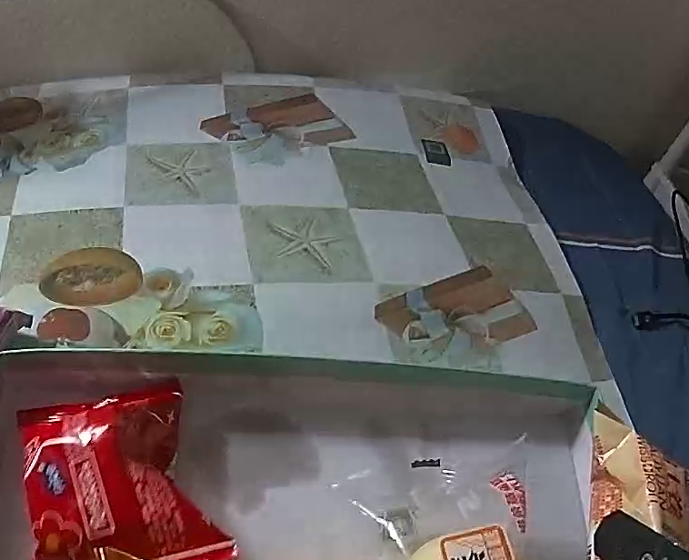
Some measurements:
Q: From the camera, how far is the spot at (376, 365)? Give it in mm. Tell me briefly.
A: Looking through the camera, the spot at (376, 365) is about 241mm away.
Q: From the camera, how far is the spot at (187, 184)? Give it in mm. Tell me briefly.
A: Looking through the camera, the spot at (187, 184) is about 324mm away.
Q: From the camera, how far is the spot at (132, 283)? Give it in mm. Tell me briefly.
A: Looking through the camera, the spot at (132, 283) is about 269mm away.
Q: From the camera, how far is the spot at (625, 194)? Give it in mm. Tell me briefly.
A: Looking through the camera, the spot at (625, 194) is about 480mm away.
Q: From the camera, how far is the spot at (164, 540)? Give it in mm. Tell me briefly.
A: Looking through the camera, the spot at (164, 540) is about 160mm away.
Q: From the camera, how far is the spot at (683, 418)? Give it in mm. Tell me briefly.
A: Looking through the camera, the spot at (683, 418) is about 325mm away.
